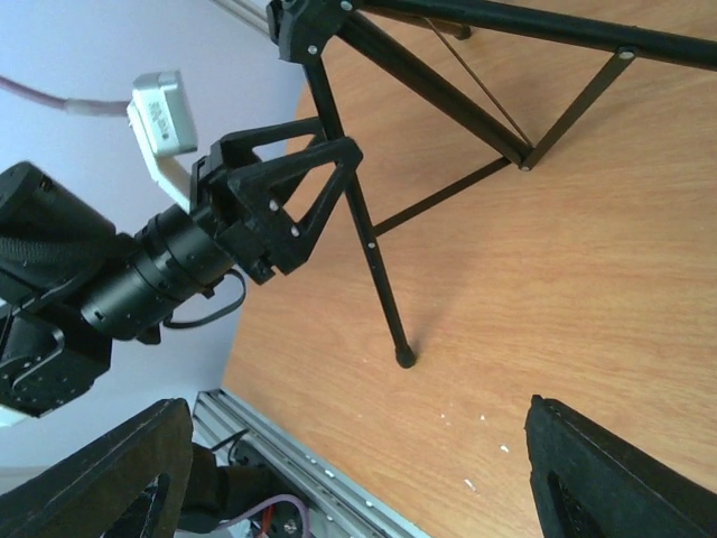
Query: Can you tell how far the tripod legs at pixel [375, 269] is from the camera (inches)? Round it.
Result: about 14 in
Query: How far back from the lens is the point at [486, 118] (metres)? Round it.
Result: about 0.34 m
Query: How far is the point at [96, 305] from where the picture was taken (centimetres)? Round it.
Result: about 28 cm
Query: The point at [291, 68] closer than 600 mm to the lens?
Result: no
